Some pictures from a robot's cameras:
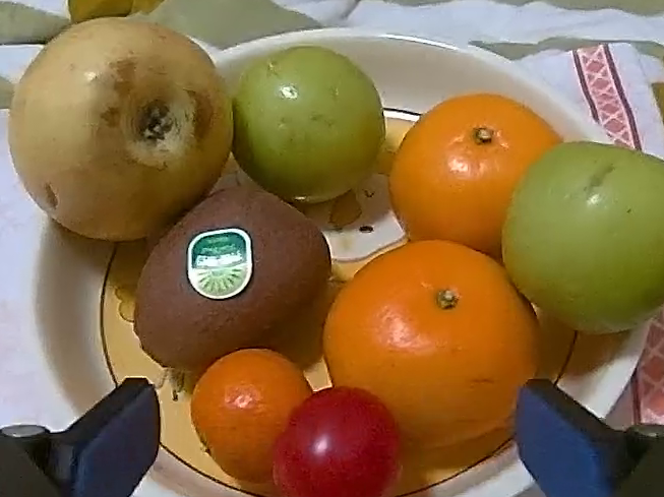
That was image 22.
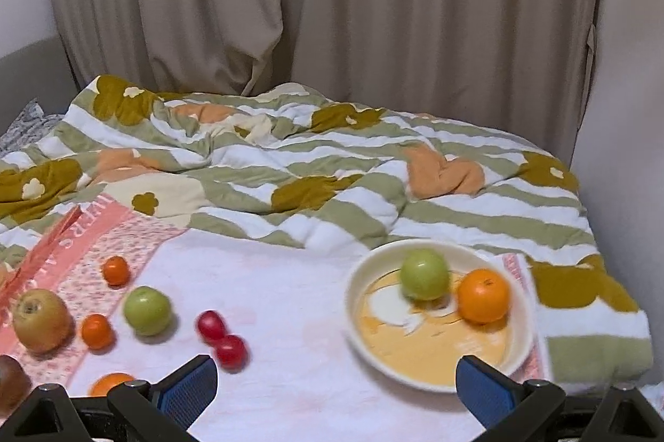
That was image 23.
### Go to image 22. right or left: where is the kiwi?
left

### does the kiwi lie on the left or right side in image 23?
left

